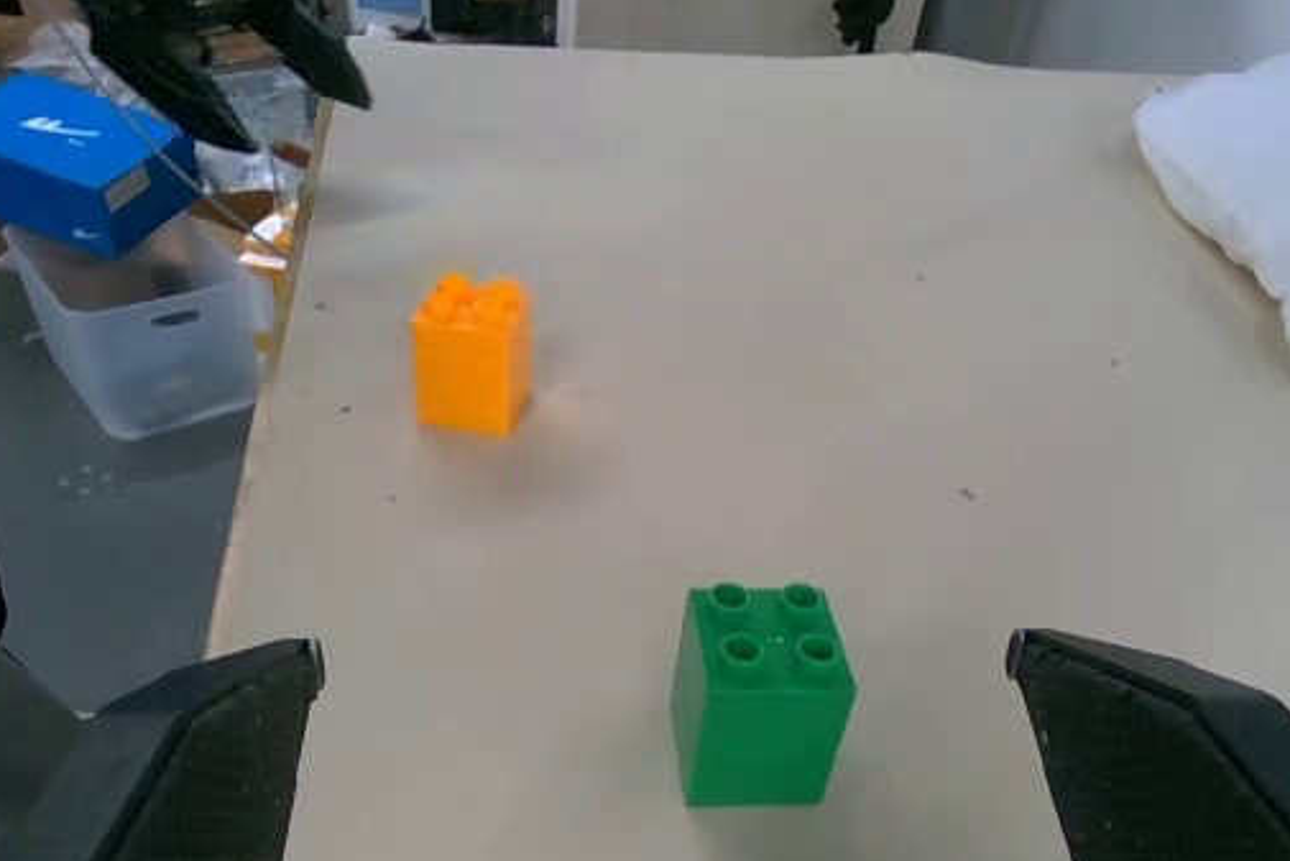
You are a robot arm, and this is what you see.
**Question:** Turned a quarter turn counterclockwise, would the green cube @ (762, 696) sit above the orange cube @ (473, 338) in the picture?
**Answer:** Yes.

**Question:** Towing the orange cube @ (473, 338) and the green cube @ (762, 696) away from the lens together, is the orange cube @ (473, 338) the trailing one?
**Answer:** No.

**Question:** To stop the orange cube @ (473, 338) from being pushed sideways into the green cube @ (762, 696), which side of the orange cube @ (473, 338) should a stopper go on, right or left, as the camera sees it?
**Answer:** Right.

